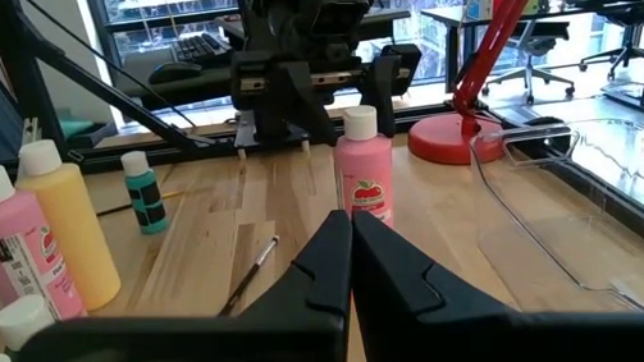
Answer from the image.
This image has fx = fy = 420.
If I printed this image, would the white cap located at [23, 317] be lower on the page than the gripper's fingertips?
Yep.
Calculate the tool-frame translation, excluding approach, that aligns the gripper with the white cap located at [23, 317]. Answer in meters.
The alignment correction needed for the white cap located at [23, 317] in the tool frame is 0.187 m to the left and 0.124 m down.
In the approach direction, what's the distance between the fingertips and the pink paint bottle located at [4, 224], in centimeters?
Approx. 16.6 cm.
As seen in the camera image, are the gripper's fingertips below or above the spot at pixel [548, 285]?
In the camera image, the gripper's fingertips are above the spot at pixel [548, 285].
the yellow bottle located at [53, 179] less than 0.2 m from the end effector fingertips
Nope
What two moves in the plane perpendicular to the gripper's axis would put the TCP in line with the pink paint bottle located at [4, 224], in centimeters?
Shift 23.7 cm to the left and 9.7 cm down.
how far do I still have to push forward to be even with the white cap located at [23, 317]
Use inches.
4.0 in in the pointing direction.
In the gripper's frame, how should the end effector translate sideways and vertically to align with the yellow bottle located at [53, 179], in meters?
To center the yellow bottle located at [53, 179] on the tool axis, the gripper moves 0.232 m to the left and 0.086 m down.
